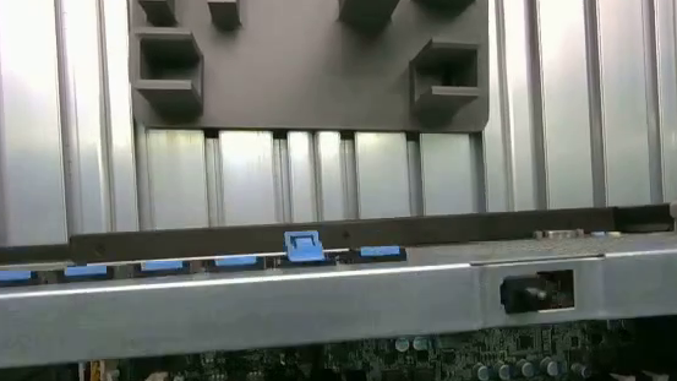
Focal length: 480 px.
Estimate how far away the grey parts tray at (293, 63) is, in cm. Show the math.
Actual span: about 20.4 cm
Edges: (132, 30), (487, 36)
Span in pixels = sqrt((487 - 132)^2 + (36 - 30)^2) = 355 px
Distance from the camera = focal length * actual span / span in pixels = 480 * 20.4 / 355 = 27.6 cm
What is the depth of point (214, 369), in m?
0.261
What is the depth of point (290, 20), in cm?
28.1
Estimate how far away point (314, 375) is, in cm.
26.5
